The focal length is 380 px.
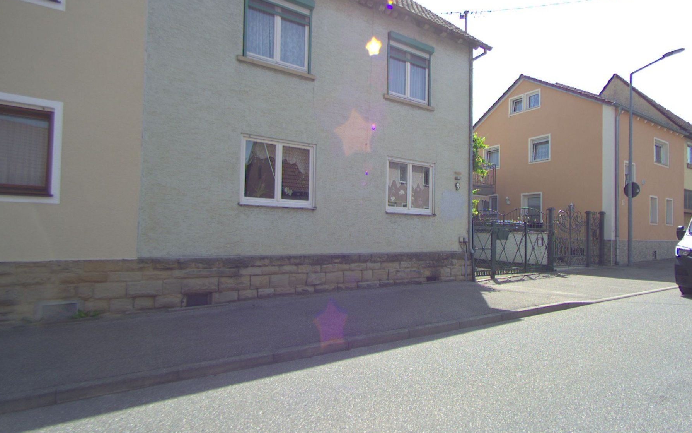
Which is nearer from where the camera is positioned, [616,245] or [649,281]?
[649,281]

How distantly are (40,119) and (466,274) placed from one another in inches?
381

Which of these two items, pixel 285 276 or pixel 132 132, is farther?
pixel 285 276

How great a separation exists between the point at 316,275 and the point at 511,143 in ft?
47.6

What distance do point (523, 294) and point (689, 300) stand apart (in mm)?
3420

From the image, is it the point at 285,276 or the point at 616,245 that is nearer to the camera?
the point at 285,276

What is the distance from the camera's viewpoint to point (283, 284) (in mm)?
7683

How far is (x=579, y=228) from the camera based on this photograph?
618 inches

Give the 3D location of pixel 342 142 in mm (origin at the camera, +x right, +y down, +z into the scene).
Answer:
(-72, -1574, 8522)

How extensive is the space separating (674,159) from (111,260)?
24.2 metres

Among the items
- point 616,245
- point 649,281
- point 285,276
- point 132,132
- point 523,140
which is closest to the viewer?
point 132,132

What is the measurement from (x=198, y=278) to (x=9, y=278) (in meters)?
2.51

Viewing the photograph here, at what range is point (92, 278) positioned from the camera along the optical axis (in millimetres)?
6023

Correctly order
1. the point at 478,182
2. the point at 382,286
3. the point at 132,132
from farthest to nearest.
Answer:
1. the point at 478,182
2. the point at 382,286
3. the point at 132,132

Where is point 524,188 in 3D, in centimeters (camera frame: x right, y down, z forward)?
(856, -129, 1792)

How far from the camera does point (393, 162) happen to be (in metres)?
9.57

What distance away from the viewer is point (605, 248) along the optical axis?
48.6 ft

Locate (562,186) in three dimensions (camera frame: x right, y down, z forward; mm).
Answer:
(9502, -1267, 16355)

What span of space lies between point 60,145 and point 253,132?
3015mm

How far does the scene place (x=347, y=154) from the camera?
8.59 m

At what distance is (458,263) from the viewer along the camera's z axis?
10434mm

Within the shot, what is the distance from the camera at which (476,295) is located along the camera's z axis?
25.5 ft

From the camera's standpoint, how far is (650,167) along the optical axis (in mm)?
17157
